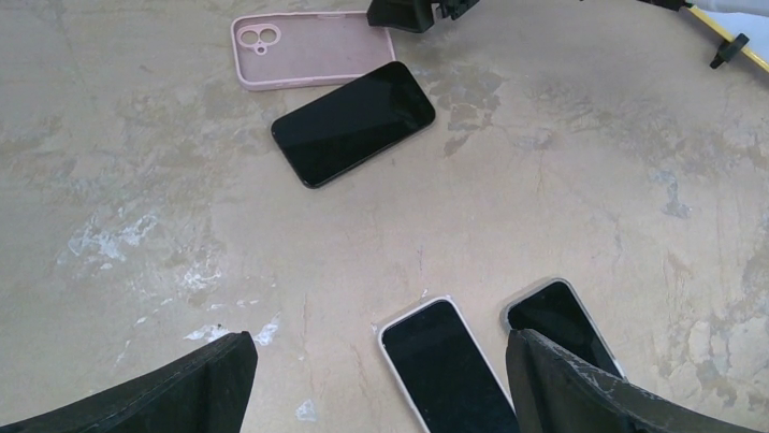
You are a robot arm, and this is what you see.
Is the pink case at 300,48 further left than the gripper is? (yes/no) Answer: Yes.
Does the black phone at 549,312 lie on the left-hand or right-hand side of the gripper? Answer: right
